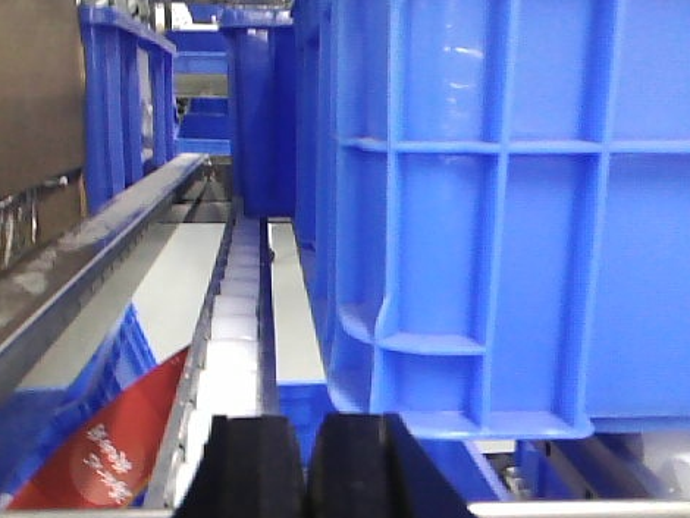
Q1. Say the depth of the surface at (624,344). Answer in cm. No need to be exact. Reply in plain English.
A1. It's about 23 cm away.

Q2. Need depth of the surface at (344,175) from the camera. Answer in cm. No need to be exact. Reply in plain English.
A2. 23 cm or so.

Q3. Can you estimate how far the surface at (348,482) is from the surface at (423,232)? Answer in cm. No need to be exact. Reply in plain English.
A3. I'd say 12 cm.

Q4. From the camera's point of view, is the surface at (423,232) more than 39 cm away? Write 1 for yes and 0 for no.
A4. 0

